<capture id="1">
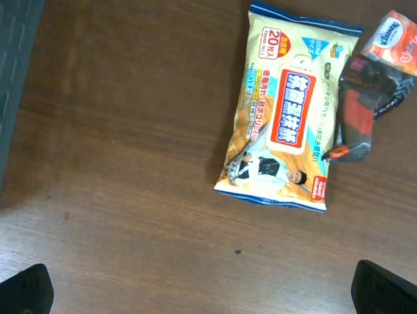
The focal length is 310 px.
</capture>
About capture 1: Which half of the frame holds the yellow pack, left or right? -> Right.
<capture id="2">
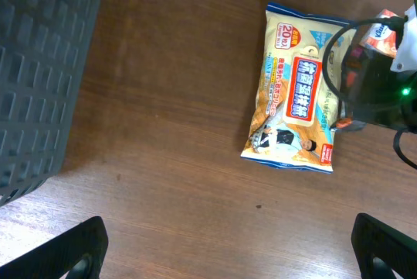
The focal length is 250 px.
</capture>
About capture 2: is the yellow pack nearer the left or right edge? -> Right.
